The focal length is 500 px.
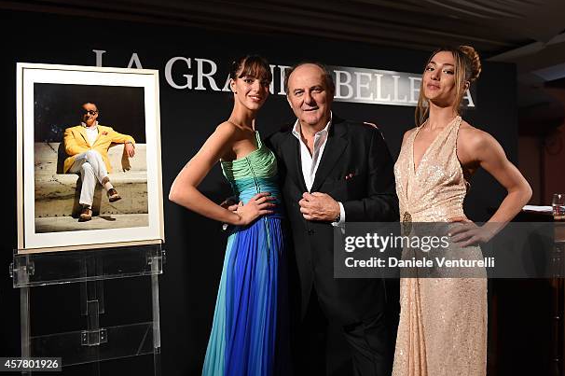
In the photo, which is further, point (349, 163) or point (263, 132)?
point (263, 132)

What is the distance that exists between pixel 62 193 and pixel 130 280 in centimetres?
88

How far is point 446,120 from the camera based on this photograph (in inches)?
98.3

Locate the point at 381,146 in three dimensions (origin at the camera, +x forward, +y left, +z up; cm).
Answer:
(271, -53, 23)

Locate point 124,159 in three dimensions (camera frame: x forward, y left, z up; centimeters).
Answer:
(252, 79, 14)

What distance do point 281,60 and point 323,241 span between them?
1305 mm

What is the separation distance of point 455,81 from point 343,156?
658 mm

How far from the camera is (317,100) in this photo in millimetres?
2636

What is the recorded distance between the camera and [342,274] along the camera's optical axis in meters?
2.66

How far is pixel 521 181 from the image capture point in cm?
250

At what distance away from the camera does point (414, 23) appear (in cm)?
350

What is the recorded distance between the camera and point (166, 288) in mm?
3116

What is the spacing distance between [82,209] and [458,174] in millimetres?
1802

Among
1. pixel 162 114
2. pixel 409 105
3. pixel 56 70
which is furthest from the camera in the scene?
pixel 409 105

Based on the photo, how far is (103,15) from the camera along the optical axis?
291 centimetres

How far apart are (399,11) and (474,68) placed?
1.10 meters

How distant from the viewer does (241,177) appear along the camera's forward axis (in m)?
2.61

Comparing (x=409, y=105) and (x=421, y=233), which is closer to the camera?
(x=421, y=233)

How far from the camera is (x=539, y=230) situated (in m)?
3.29

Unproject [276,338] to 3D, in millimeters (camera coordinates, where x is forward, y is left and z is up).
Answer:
(2634, 32, -784)

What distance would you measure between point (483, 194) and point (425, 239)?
1.50 m

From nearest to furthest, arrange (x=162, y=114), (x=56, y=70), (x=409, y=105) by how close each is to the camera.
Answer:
1. (x=56, y=70)
2. (x=162, y=114)
3. (x=409, y=105)
